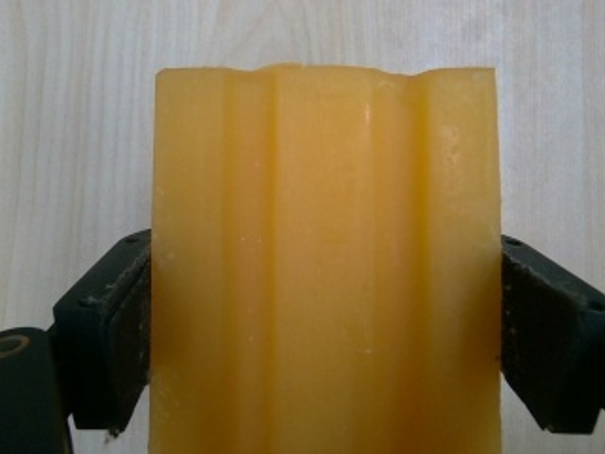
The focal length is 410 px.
Query: Looking at this photo, what's the depth of the spot at pixel x=216, y=390? Answer in cm. Return JSON.
Result: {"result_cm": 7.5}
Query: How far from the camera would you say the ribbed orange plastic block @ x=324, y=263 is? Answer in cm. Return JSON.
Result: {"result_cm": 7.5}
Query: depth from camera for the spot at pixel x=127, y=178
Answer in cm. Return JSON.
Result: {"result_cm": 16.7}
Query: Could you estimate how far the spot at pixel x=99, y=193 is from the camera? Answer in cm. Return JSON.
Result: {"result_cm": 16.6}
Query: How far is the spot at pixel x=324, y=394 from where the picture was taken? Answer in cm. Return JSON.
Result: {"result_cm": 7.5}
Query: In terms of distance to the camera, which is greater: the spot at pixel x=562, y=57 or the spot at pixel x=199, y=89? Return JSON.
Result: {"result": "spot at pixel x=562, y=57"}
Query: Depth reading at the spot at pixel x=235, y=373? Answer in cm. Return JSON.
Result: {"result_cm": 7.5}
